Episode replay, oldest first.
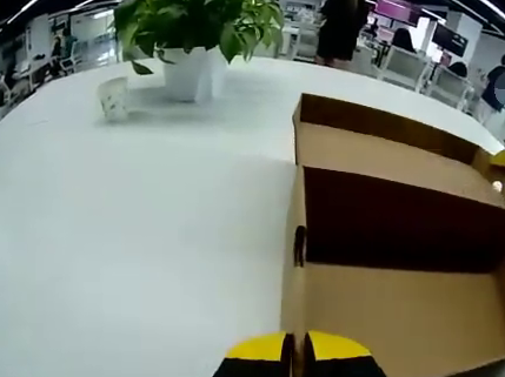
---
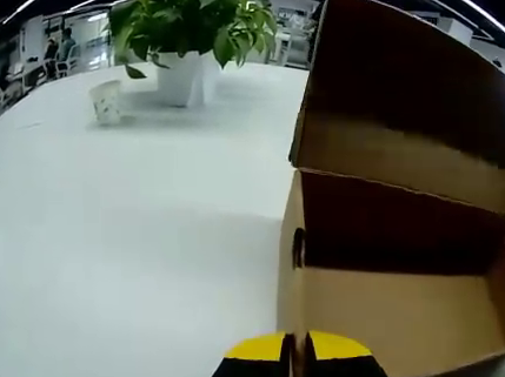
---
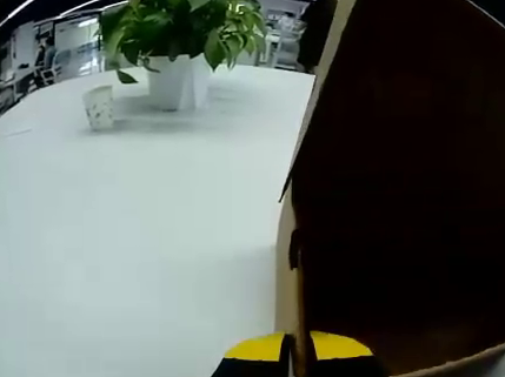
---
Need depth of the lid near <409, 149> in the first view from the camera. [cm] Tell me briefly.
Roughly 27.7cm.
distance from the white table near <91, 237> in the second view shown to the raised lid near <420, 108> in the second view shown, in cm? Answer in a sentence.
I get 36.8cm.
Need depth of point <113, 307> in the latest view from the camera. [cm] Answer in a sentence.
Point <113, 307> in the latest view sits about 18.1cm away.
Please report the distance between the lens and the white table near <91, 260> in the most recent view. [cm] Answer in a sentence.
I'd estimate 21.7cm.
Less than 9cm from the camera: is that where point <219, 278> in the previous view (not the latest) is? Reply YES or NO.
NO
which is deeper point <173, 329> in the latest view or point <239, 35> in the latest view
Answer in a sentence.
Point <239, 35> in the latest view is further away.
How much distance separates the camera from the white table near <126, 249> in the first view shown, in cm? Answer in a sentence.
Its depth is about 23.2cm.
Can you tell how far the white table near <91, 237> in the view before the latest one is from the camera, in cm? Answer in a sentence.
It's roughly 23.8cm from the lens.
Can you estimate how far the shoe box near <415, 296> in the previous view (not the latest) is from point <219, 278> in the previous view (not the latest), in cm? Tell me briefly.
Approximately 18.4cm.
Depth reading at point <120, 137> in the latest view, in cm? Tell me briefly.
Estimated at 42.0cm.
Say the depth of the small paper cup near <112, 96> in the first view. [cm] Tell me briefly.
About 43.2cm.
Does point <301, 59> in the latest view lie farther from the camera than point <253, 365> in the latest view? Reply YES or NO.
YES
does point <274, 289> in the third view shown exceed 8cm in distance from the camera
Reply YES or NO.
YES
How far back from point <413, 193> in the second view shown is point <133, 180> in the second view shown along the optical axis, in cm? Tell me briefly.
14.1cm.
